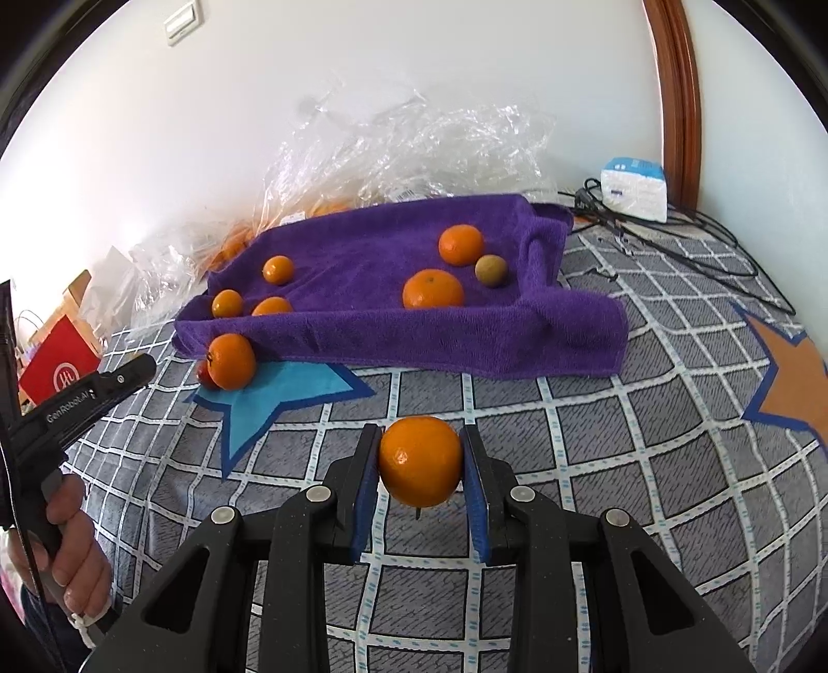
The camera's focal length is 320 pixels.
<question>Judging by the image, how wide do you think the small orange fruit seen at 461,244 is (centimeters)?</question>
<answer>around 3.9 centimeters</answer>
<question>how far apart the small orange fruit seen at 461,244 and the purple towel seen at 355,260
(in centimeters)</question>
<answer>around 11.8 centimeters</answer>
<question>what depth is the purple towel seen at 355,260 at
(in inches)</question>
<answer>around 12.3 inches</answer>
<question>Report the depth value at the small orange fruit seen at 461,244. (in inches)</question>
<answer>around 9.9 inches</answer>
